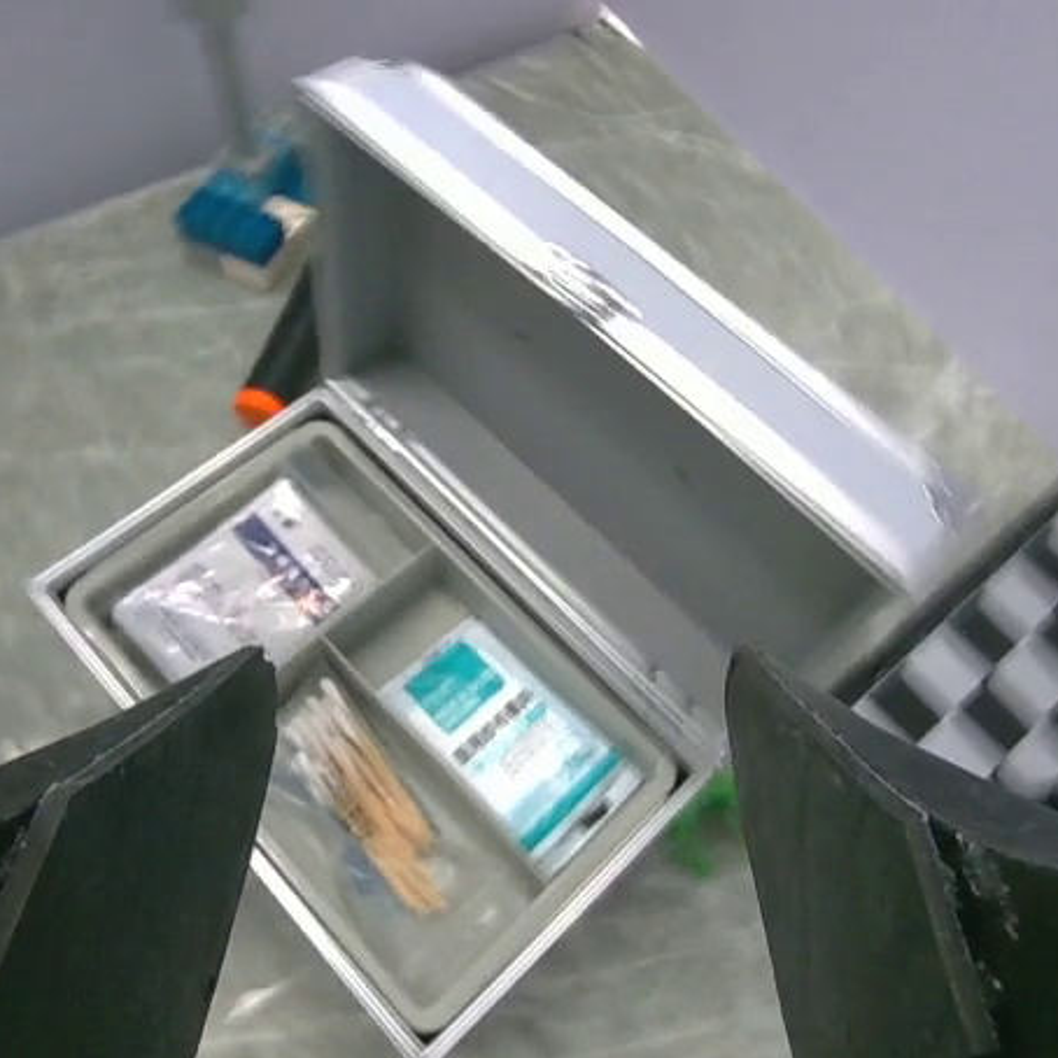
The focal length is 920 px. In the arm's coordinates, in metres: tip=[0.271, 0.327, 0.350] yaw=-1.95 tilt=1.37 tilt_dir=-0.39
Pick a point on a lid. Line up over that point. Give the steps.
Lid: at (870, 488)
Going straight down, the gripper lands at: (500, 891)
Offset right in the image ≈ 0.097 m
Offset up in the image ≈ 0.077 m
Image right, in the arm's axes = (cos(yaw), sin(yaw)) = (cos(-1.95), sin(-1.95)) = (-0.370, -0.929)
Image up, in the arm's axes = (-sin(yaw), cos(yaw)) = (0.929, -0.370)
Move = offset right · image right + offset up · image up = 0.097 · (-0.370, -0.929) + 0.077 · (0.929, -0.370) = (0.036, -0.119) m
Target = tip + move = (0.271, 0.327) + (0.036, -0.119) = (0.307, 0.208) m
Distance to move = √(0.036² + (-0.119)²) = 0.124 m
Lined up before the move (within 0.02 m)? 0.124 ≥ 0.02, so no
